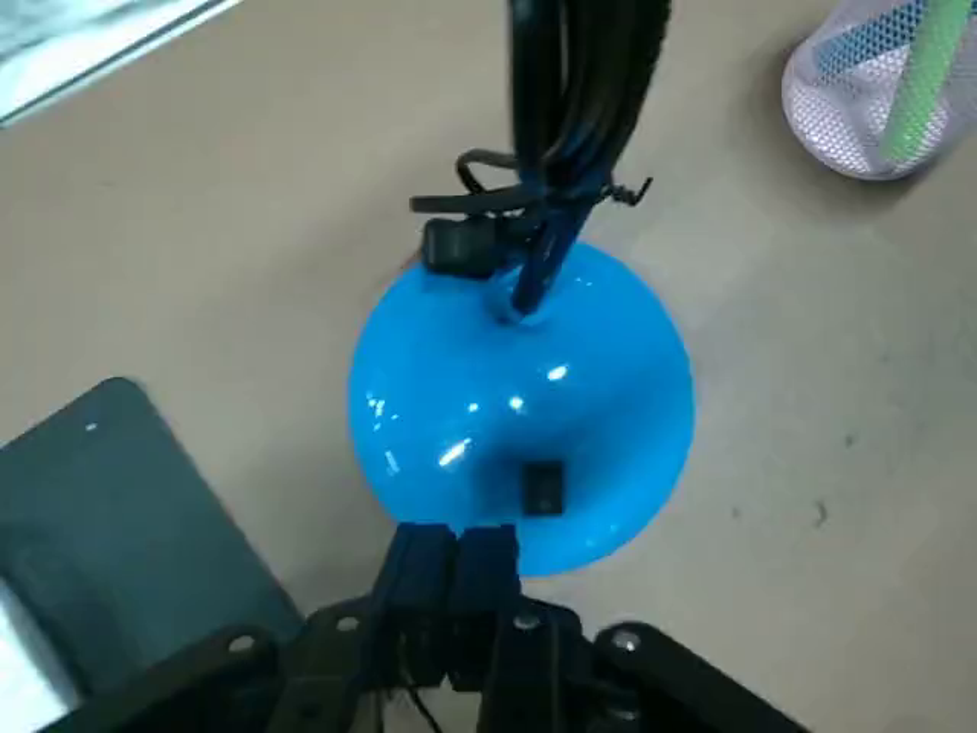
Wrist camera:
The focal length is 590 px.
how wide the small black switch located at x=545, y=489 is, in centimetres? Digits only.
1.4
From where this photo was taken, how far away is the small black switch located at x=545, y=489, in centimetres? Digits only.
20.4
